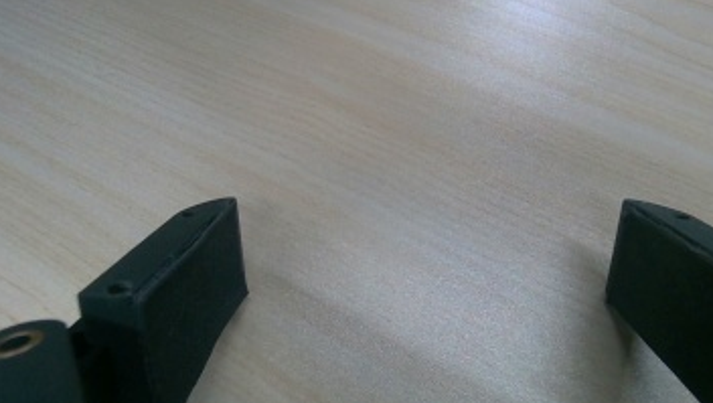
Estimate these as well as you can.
Please verify whether the lens is less than 9 in from the surface at (653, 45).
=> Yes
When you look at this photo, can you tell me which of the two, the surface at (207, 181) or the surface at (282, 13), is positioned farther away from the camera that took it?
=> surface at (282, 13)
Does the surface at (266, 124) sit beyond the 3 in mark from the camera?
=> Yes
Say how far the surface at (371, 138) is from the surface at (282, 13). Measure in inches. Digits only.
=> 2.4
Along the viewing direction, how far away is the surface at (371, 138)? Measure in inches. Digits only.
=> 5.0
Estimate the distance between the camera and the surface at (181, 77). Measure in inches. Digits only.
=> 5.5
Tell me the distance between the camera and the surface at (246, 142). Measure in inches. Digits only.
=> 5.0
